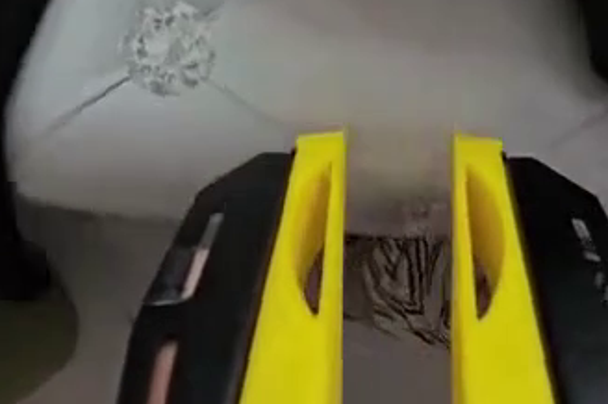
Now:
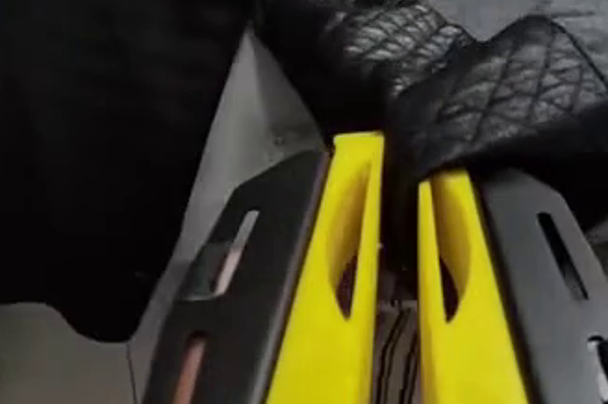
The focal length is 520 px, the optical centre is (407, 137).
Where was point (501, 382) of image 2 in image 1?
moved
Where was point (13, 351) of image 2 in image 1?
[103, 292]
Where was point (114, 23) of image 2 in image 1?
out of view
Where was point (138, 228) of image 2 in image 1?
out of view
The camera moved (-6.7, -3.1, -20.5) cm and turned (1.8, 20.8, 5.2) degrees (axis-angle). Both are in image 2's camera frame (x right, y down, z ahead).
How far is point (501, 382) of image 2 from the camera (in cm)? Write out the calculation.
Match in image 1: it moved, so can't triangulate
Depth by eye ≈ 6.9 cm
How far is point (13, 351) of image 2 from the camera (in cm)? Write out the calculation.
Match in image 1: (103, 292)
Lens distortion: too large to triangulate
Depth by eye ≈ 88.0 cm
